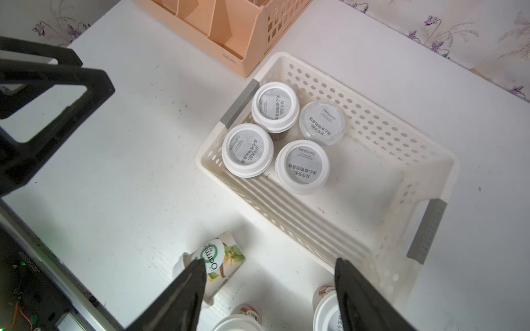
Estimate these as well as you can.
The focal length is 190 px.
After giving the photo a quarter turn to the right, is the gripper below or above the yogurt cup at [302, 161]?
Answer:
Above
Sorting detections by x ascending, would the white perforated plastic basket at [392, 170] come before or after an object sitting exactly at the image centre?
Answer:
After
